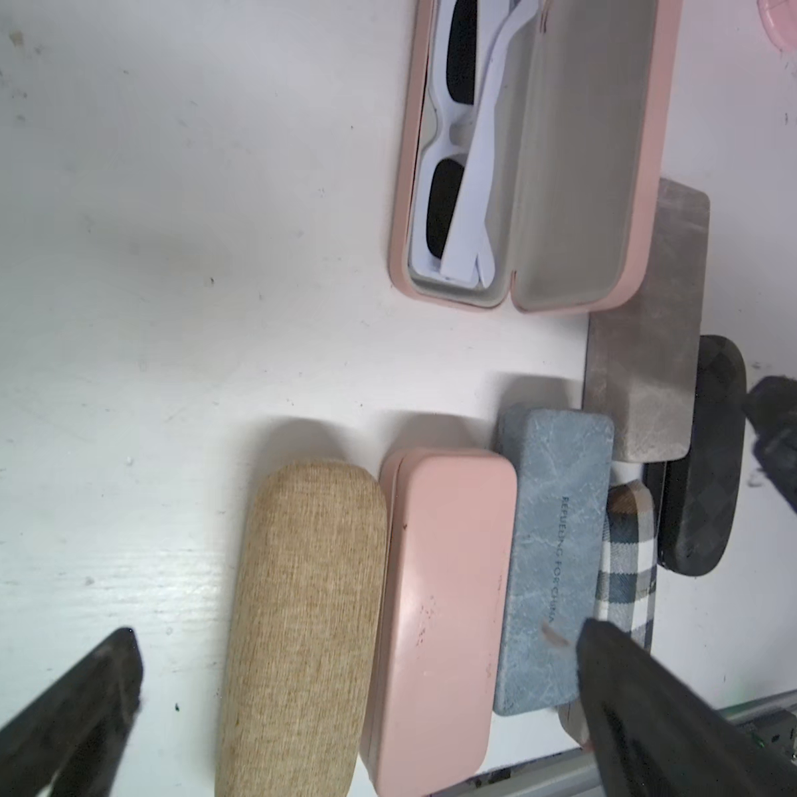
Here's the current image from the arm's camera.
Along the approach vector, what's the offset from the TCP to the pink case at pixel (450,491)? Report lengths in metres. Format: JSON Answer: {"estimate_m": 0.111}
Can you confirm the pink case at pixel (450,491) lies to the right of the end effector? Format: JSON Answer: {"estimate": true}
